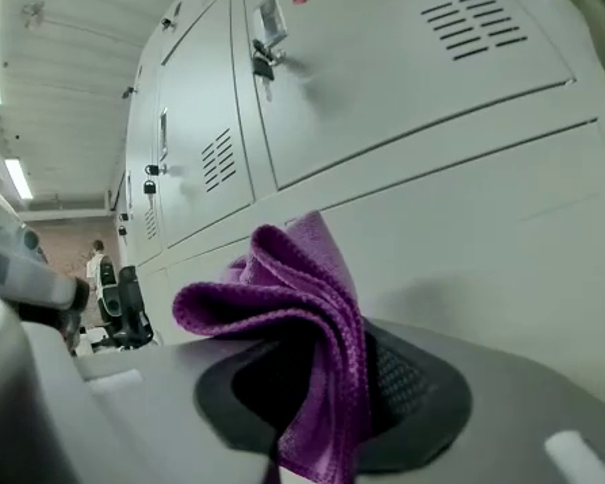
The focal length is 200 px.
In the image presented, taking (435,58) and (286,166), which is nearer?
(435,58)

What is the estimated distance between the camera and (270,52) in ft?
0.518

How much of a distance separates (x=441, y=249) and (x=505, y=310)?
0.208 feet

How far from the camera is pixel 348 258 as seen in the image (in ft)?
0.515

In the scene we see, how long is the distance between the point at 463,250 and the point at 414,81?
0.410 ft

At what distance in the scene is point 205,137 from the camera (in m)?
0.256

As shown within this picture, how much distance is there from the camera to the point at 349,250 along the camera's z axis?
15.5 cm

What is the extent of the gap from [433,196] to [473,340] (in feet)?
0.355

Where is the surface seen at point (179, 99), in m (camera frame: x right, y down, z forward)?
(-0.239, -0.252, 0.307)

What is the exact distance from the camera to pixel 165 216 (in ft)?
1.175

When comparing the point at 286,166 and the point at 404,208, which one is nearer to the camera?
the point at 404,208

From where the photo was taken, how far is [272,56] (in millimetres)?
163

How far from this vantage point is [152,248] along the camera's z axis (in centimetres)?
42.9

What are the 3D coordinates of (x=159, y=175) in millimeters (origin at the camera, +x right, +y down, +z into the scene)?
(-293, -125, 368)

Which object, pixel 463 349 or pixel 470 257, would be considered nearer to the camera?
pixel 463 349

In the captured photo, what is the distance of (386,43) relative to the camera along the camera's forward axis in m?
0.109

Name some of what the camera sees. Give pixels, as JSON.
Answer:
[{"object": "cloth", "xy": [341, 363]}]

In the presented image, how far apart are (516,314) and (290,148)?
0.727 feet
